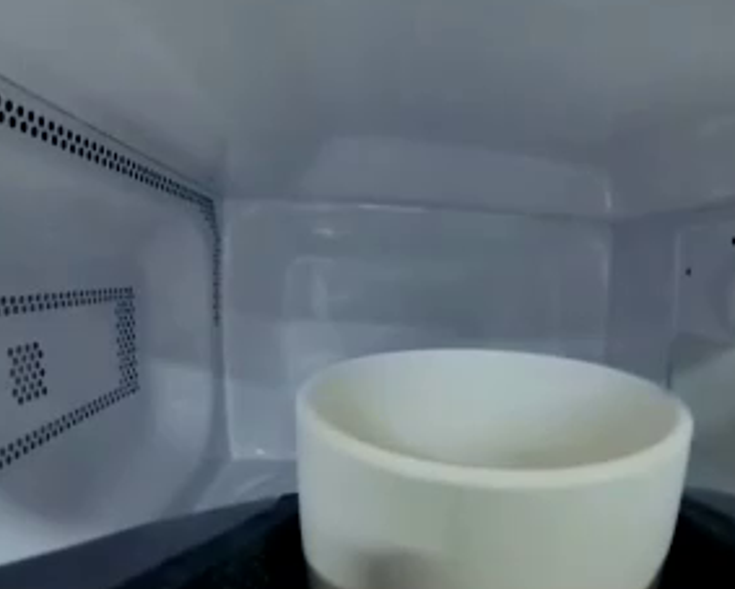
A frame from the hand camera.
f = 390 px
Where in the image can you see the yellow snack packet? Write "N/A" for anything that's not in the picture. N/A
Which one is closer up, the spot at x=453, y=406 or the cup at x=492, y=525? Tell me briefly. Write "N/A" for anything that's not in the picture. That would be the cup at x=492, y=525.
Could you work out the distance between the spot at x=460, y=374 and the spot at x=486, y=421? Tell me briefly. Just about 0.014 meters.
